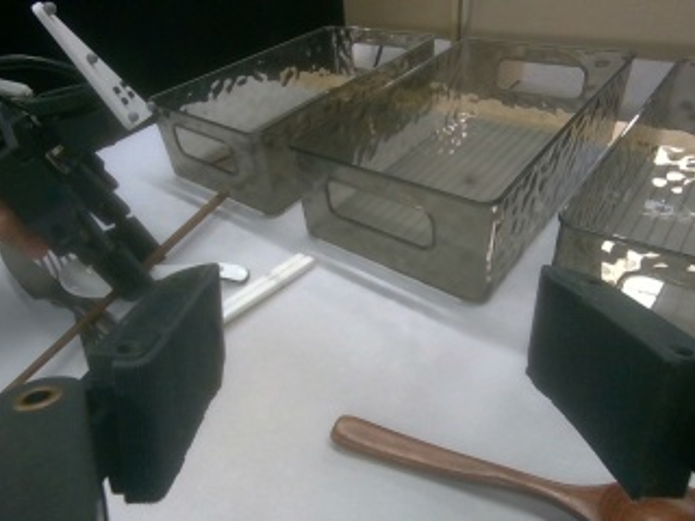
Input: what depth is the point at (124, 215) at
Use cm.
Output: ~33.9cm
Input: what depth is the point at (626, 461) at
Use cm.
Output: ~7.6cm
Input: what depth is the point at (624, 363) at
Use cm.
Output: ~7.6cm
Input: what depth is the point at (59, 187) at
Use cm.
Output: ~26.3cm
Input: what depth is the point at (455, 233) at
Use cm.
Output: ~27.1cm
Input: what depth is the point at (107, 213) at
Use cm.
Output: ~33.4cm
Input: Along the viewing direction, how far away is the point at (3, 365) in cm?
Output: ~30.0cm
Input: what's the real distance the point at (624, 363) to the point at (124, 215)
Use cm.
Output: ~33.8cm
